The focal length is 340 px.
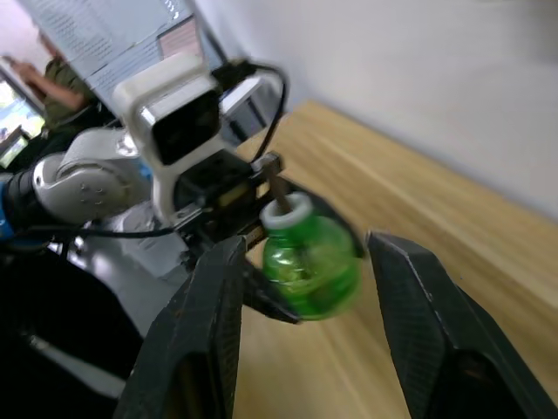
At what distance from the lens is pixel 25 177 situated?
265 millimetres

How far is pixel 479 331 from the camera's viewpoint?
0.202 feet

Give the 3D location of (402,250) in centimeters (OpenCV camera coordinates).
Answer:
(2.9, 1.0, 8.1)

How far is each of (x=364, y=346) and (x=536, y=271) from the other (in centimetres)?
15.7

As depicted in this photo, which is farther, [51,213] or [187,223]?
[51,213]

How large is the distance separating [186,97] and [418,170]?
351mm

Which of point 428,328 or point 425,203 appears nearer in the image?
point 428,328

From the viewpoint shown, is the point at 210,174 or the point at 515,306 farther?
the point at 515,306

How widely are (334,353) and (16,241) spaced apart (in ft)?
0.966

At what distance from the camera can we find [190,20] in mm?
875

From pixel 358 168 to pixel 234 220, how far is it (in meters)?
0.332

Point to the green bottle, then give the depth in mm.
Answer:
(309, 264), 145 mm

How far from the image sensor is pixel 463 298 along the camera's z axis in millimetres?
67

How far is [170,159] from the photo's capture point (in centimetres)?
17.5

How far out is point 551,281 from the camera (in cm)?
26.8

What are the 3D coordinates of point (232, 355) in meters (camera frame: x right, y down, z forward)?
(-0.010, 0.032, 0.074)

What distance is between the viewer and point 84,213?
26.5 centimetres

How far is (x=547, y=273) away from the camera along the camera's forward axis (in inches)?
10.77
